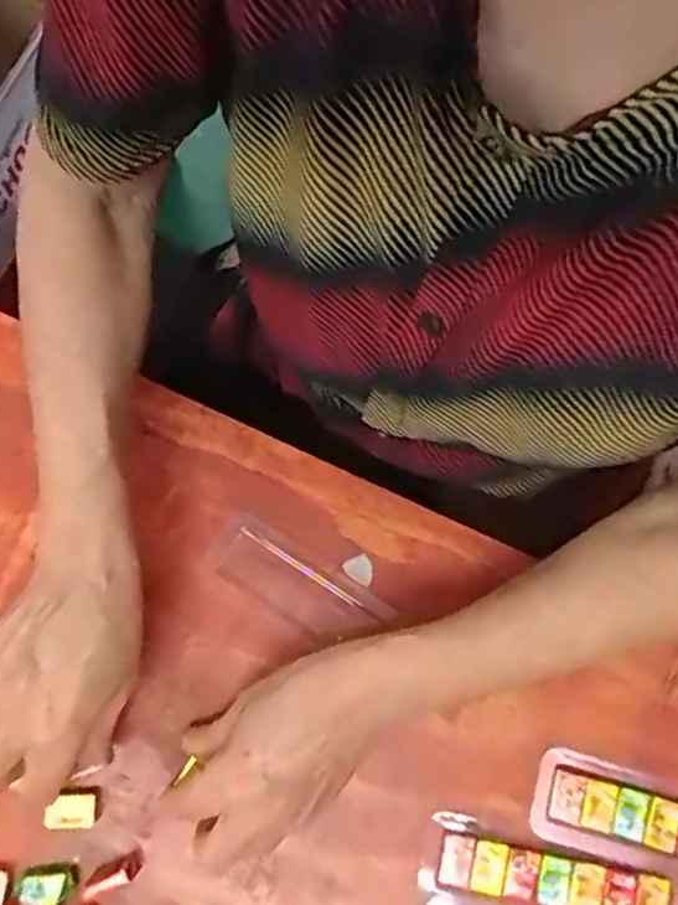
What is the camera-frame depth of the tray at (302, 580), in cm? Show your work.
Edge pixels: (226, 533), (380, 627)
Real size across the view ≈ 10.3 cm
Size in pixels = √((380 - 226)² + (627 - 533)²) = 180 px
Focal length ≈ 700 px
Distance = focal length × real size / size in pixels = 700 × 10.3 / 180 = 40.1 cm
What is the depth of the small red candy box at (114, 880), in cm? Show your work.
Edge pixels: (78, 900), (143, 856)
Real size across the view ≈ 4.1 cm
Size in pixels = √((143 - 78)² + (900 - 856)²) = 78 px
Distance = focal length × real size / size in pixels = 700 × 4.1 / 78 = 36.8 cm
